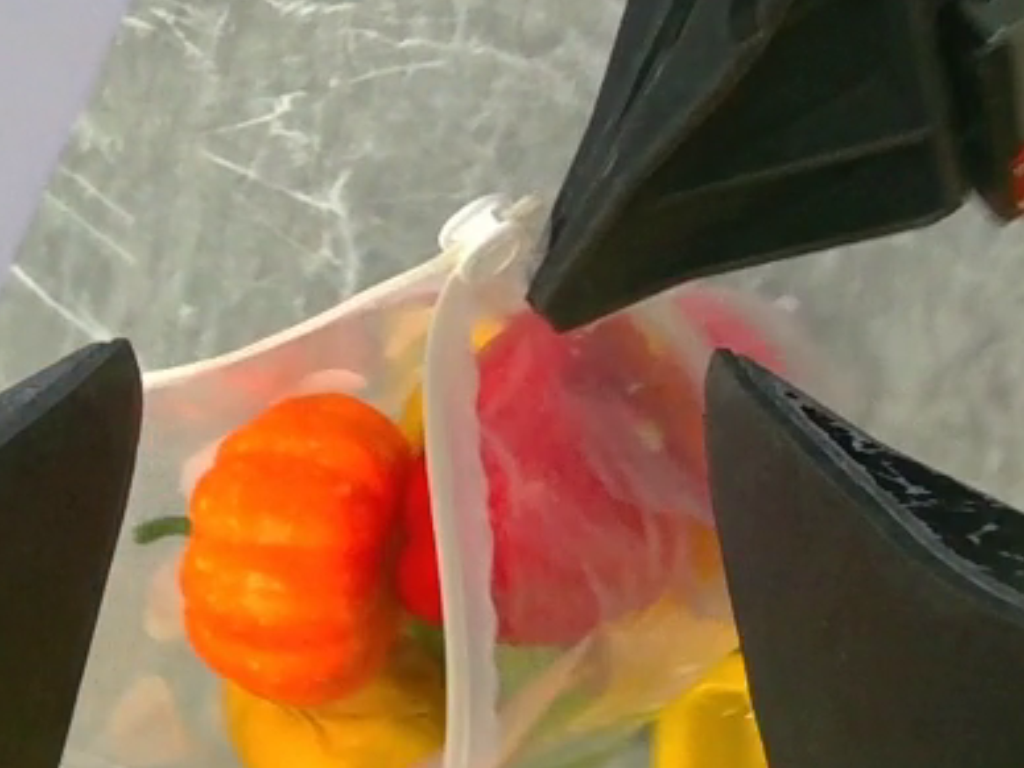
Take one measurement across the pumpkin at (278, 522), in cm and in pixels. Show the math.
True size ~ 6.8 cm
Edge pixels: (214, 458), (395, 639)
Apparent size = sqrt((395 - 214)**2 + (639 - 458)**2) = 256 px
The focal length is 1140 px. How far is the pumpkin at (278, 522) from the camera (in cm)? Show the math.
Distance = focal length * true size / apparent size = 1140 * 6.8 / 256 = 30.3 cm
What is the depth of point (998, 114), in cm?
17.9
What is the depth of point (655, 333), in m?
0.29
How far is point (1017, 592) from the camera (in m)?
0.07
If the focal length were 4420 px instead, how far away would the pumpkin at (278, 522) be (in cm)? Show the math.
Distance = focal length * true size / apparent size = 4420 * 6.8 / 256 = 117.4 cm
